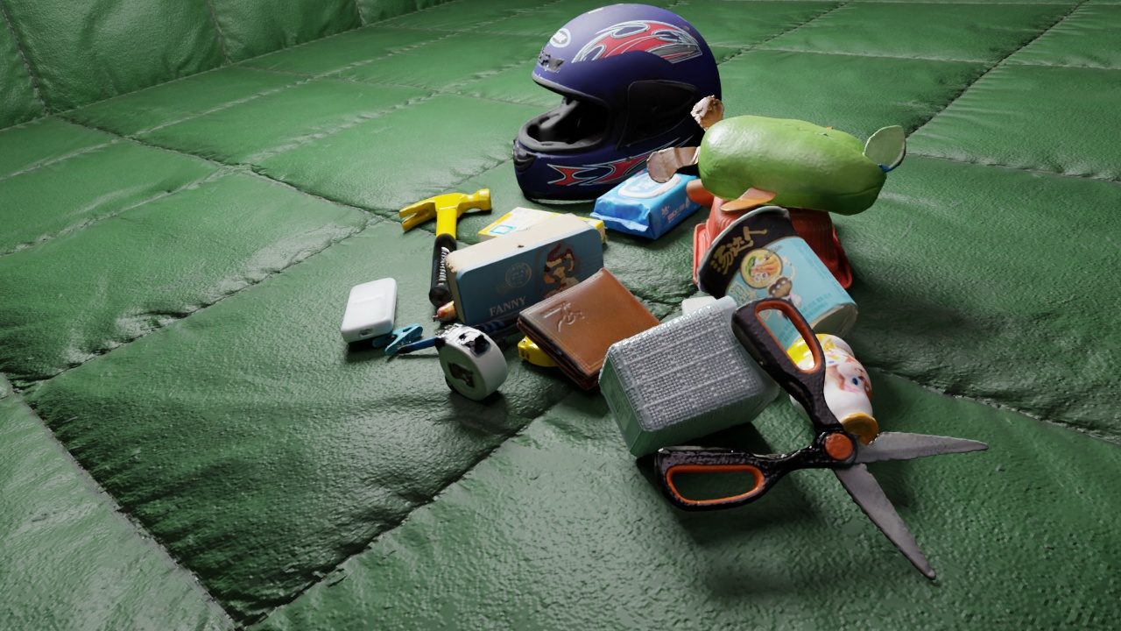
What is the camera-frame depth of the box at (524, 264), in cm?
87.2
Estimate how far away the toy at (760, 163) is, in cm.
84.5
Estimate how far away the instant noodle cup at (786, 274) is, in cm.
74.0
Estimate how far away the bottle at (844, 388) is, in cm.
64.7
